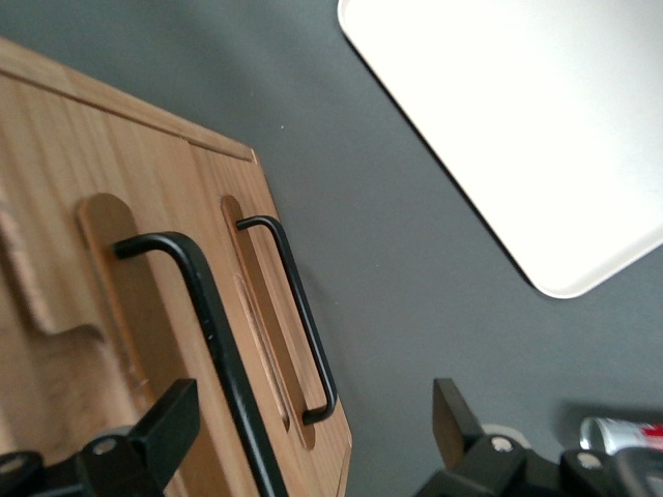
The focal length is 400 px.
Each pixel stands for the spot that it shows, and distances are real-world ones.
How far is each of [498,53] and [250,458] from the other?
405mm

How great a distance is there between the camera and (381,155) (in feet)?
1.360

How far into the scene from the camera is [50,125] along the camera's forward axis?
0.150 metres

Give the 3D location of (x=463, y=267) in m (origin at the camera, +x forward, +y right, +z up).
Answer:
(0.416, 0.133, -0.019)

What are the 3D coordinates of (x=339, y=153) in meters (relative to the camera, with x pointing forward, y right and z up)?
(0.420, 0.003, 0.100)

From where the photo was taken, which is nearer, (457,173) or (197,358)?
(197,358)

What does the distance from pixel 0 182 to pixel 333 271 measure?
0.332 metres

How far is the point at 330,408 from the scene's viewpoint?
31.4 cm

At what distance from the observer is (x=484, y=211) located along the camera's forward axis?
40.5 centimetres

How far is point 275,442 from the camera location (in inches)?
10.33

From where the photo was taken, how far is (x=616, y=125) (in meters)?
0.380

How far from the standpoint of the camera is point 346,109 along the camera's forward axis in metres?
0.414

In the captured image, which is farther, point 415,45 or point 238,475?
point 415,45

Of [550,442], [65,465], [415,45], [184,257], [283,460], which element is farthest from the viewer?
[550,442]

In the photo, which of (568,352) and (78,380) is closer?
(78,380)

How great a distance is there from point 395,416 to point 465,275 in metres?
0.177

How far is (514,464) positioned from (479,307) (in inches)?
13.74

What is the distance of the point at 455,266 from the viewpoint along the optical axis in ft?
1.370

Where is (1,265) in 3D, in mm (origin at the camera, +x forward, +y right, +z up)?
(120, -101, -5)

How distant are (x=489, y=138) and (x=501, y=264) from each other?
0.129 meters

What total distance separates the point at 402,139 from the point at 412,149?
1.5cm

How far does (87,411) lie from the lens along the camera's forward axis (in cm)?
13.2

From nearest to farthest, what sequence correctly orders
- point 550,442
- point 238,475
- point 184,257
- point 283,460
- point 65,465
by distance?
point 65,465 → point 184,257 → point 238,475 → point 283,460 → point 550,442
